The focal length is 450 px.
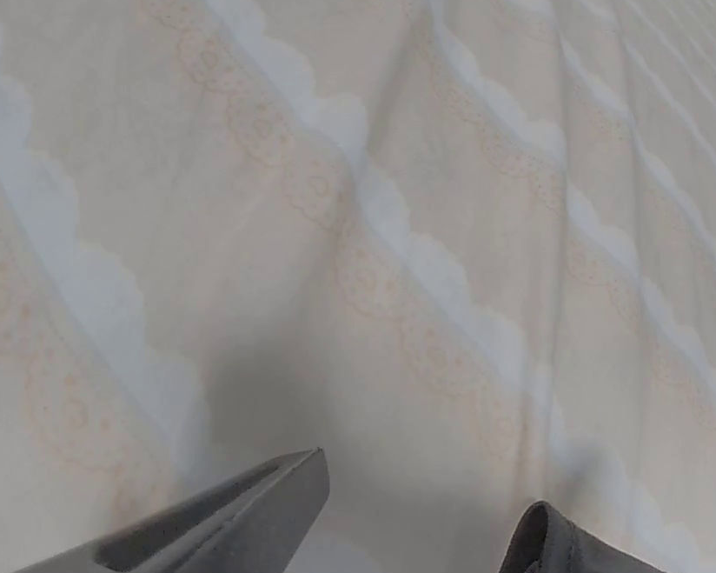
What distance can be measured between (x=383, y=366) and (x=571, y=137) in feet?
0.437

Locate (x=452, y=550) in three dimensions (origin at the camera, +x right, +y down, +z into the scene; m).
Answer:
(0.020, 0.069, 0.109)

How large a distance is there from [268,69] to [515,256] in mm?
100

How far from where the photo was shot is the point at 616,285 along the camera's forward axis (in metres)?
0.156

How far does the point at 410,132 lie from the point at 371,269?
0.051 m

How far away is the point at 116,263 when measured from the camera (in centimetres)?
10.9

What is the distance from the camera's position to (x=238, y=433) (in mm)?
105

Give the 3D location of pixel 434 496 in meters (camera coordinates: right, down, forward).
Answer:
(0.017, 0.055, 0.113)

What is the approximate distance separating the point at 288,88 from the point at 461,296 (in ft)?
0.274

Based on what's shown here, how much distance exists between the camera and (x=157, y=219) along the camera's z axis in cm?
11.5

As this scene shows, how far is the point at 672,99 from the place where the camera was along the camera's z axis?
0.232 metres

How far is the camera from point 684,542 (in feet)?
0.415

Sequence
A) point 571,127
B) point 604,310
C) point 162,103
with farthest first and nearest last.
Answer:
point 571,127 → point 604,310 → point 162,103

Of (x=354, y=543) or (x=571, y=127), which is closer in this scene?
(x=354, y=543)

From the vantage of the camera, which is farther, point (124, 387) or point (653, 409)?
point (653, 409)

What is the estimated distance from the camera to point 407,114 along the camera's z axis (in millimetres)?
148

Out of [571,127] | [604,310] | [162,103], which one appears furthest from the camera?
[571,127]

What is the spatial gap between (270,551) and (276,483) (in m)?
0.013

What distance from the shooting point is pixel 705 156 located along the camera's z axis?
8.76 inches

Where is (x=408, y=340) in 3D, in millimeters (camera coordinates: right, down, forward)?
(13, 15, 125)

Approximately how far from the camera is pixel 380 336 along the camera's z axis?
0.123 meters

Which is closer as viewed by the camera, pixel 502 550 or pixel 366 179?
pixel 502 550
